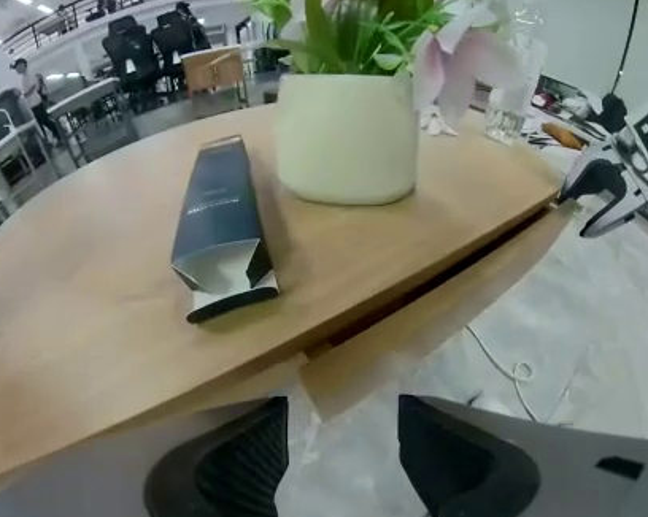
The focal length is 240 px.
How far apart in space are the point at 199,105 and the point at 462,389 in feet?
10.498

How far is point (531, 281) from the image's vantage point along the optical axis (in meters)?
0.675

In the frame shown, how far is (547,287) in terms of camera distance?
64.9cm

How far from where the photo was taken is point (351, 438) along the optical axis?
40.9 cm

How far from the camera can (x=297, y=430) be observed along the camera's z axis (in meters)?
0.429

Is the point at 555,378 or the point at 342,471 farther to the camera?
the point at 555,378

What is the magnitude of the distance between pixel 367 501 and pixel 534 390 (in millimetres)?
496

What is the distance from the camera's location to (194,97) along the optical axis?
219.5 cm

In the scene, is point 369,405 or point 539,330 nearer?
point 369,405

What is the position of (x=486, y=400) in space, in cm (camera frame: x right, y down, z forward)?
(38.3, 33.1, 43.3)

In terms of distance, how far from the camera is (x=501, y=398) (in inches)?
16.90

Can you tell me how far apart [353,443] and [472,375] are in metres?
0.332

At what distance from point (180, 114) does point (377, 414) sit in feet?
10.879

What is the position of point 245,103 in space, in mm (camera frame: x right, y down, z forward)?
(-918, -1802, 2517)

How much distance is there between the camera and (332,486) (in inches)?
13.52

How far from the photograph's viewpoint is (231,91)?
2.349 m

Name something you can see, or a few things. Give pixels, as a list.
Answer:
- dark box [219,222]
- drawer [377,343]
- flower pot [345,137]

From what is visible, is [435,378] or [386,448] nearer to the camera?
[386,448]
